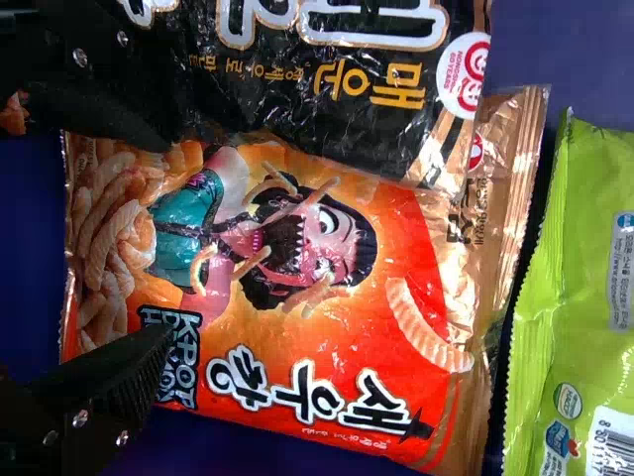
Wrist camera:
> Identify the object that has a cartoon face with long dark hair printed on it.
It is a bag of Korean shrimp-flavored snacks.
> Which one is more in the foreground, the snack bag near (297, 342) or pixel (403, 78)?
pixel (403, 78)
> For pixel (198, 209) and the black bag near (327, 109), whose distance to the camera is larger?
pixel (198, 209)
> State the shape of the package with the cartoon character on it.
Roughly rectangular
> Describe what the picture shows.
Several snack packages, one orange-red with a cartoon character, one black and one bright green, lie on a dark blue surface with dark gripper fingers at the left edge.
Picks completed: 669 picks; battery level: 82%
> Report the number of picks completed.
The number of picks completed is 669.
